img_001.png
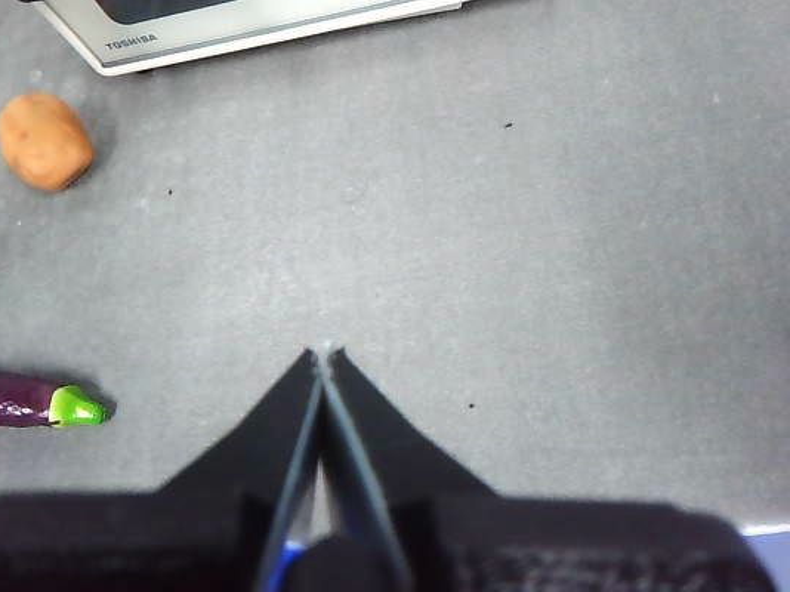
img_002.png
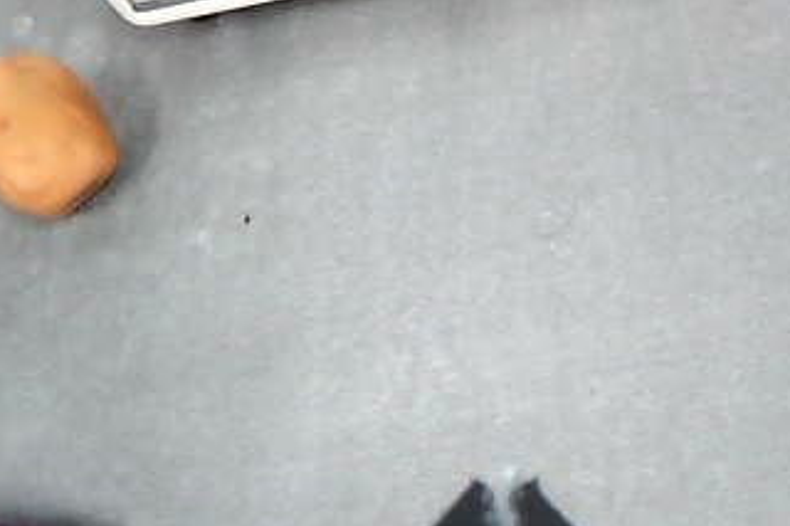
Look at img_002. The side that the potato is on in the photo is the left.
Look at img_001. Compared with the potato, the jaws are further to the right in the image.
